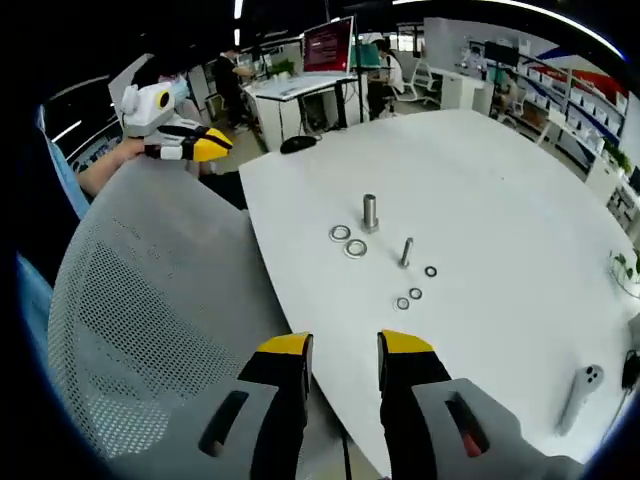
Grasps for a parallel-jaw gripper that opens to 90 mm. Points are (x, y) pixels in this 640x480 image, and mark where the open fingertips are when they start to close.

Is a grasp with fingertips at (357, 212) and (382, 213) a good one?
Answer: Yes

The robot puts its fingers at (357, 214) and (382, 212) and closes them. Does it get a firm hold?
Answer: Yes

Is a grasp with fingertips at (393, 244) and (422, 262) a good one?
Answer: Yes

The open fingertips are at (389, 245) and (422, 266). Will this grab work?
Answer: Yes

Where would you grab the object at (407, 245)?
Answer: [[390, 254], [420, 254]]

